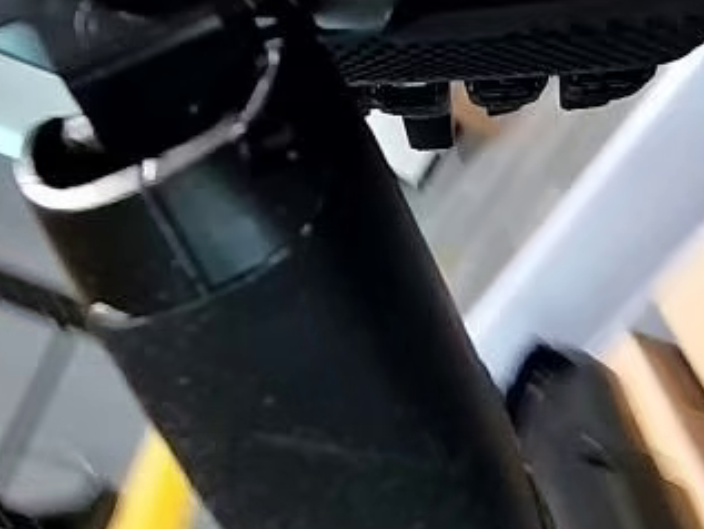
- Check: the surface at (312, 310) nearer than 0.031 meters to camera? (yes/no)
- No
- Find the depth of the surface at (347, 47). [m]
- ~0.074 meters
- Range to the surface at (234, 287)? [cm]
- ~6.4 centimeters
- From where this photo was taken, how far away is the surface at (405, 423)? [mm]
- ~75 millimeters
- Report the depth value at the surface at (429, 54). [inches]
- ~3.0 inches
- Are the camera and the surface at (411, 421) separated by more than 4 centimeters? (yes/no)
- Yes
